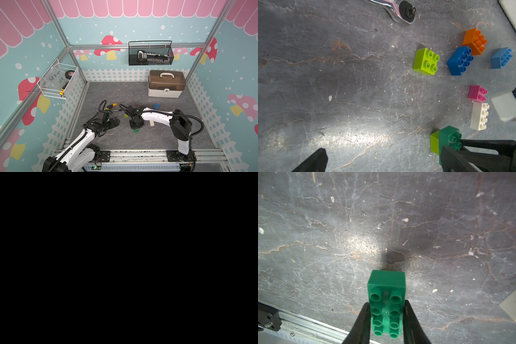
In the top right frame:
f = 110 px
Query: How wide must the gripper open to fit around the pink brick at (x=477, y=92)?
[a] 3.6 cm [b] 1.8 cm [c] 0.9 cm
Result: a
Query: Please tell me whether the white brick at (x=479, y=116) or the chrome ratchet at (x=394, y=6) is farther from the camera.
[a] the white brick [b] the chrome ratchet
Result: a
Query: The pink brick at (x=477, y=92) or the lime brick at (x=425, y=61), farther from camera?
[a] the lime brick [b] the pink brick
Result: b
